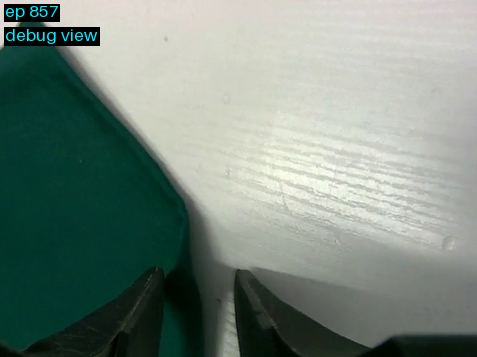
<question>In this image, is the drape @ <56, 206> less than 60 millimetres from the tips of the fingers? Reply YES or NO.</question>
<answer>NO</answer>
